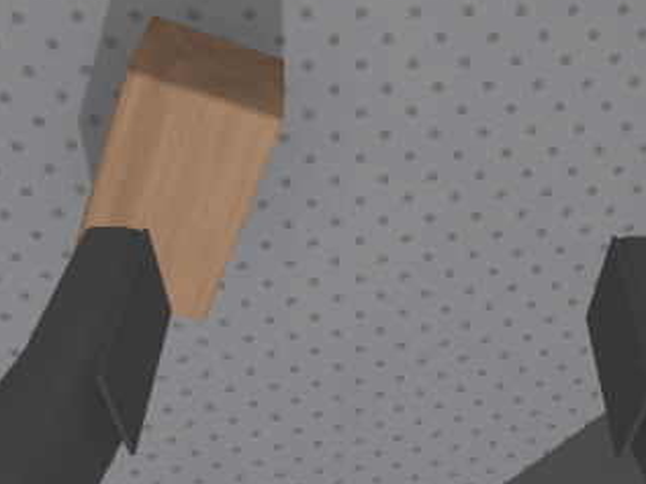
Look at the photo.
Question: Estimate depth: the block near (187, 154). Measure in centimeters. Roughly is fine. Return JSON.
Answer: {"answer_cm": 19}

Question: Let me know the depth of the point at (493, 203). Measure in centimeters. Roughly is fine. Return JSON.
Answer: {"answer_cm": 25}

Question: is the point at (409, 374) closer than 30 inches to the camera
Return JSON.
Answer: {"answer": true}

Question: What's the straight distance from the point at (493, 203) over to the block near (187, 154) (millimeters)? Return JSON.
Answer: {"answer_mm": 111}

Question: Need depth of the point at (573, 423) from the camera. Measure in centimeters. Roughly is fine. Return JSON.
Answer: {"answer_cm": 32}

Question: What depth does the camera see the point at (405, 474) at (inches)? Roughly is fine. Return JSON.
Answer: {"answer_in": 13}

